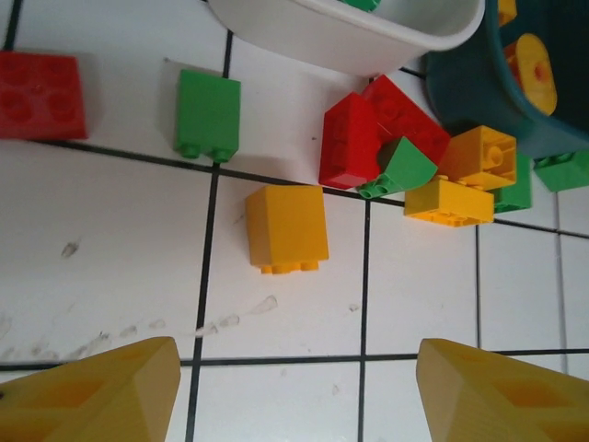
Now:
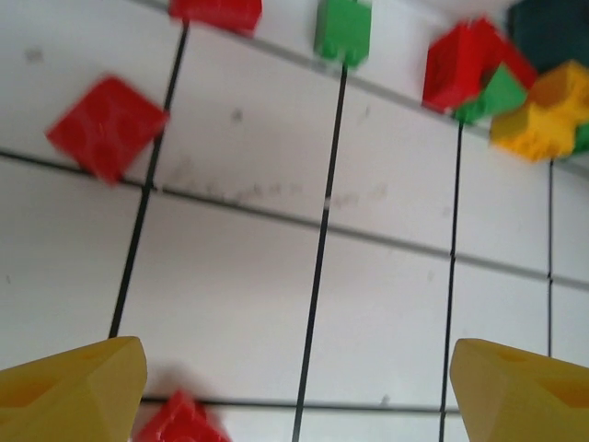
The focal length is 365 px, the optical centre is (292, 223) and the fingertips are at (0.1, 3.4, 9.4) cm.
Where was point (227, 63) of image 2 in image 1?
[54, 186]
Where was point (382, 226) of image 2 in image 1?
[271, 345]
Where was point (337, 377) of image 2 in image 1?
out of view
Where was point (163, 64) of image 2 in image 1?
out of view
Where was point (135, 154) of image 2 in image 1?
out of view
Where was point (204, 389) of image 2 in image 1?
out of view
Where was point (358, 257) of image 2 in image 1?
[242, 388]
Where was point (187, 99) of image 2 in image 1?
out of view
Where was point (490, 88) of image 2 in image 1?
[389, 170]
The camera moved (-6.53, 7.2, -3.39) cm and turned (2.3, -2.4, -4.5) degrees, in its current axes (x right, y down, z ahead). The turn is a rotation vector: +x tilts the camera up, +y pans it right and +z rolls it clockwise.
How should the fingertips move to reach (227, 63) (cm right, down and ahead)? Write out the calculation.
Match in image 1: (54, 186)
Lens distortion: small
Without the rotation = (54, 186) rotated by (-2.3, 2.4, 4.5) degrees = (79, 184)
Disparity in x = 79 - 227 = -148 px
Pixels from centre = 79 - 292 = -213 px
Depth = (focal length * move right - pixels from centre * move ahead) / disparity = (365 * (-6.53) - (-213) * (-3.39)) / (-148) = (-2383.45 - 722.07) / (-148) = -3105.52 / (-148) = 21.0 cm
Right of the camera = (x - centre x) * depth / focal length = (227 - 292) * 21.0 / 365 = -3.7 cm
Down from the camera = (y - centre y) * depth / focal length = (63 - 223) * 21.0 / 365 = -9.2 cm
From the fingertips = (right, down, depth) - fingertips = (-3.7, -9.2, 21.0) - (0.1, 3.4, 9.4) = (-3.8, -12.6, 11.6) cm
Would closing now pinch that exact spot? no
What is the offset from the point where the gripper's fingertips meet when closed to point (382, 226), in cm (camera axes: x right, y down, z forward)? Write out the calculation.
Match in image 1: (271, 345)
Lens distortion: small
Without the rotation = (271, 345) rotated by (-2.3, 2.4, 4.5) degrees = (276, 360)
Disparity in y = 360 - 226 = 134 px
Pixels from centre = 360 - 223 = 137 px
Depth = (focal length * move down - pixels from centre * move ahead) / disparity = (365 * 7.2 - 137 * (-3.39)) / 134 = (2628 - (-464.43)) / 134 = 3092.43 / 134 = 23.1 cm
Right of the camera = (x - centre x) * depth / focal length = (382 - 292) * 23.1 / 365 = 5.7 cm
Down from the camera = (y - centre y) * depth / focal length = (226 - 223) * 23.1 / 365 = 0.2 cm
From the fingertips = (right, down, depth) - fingertips = (5.7, 0.2, 23.1) - (0.1, 3.4, 9.4) = (5.6, -3.2, 13.7) cm
Would closing now pinch that exact spot? no
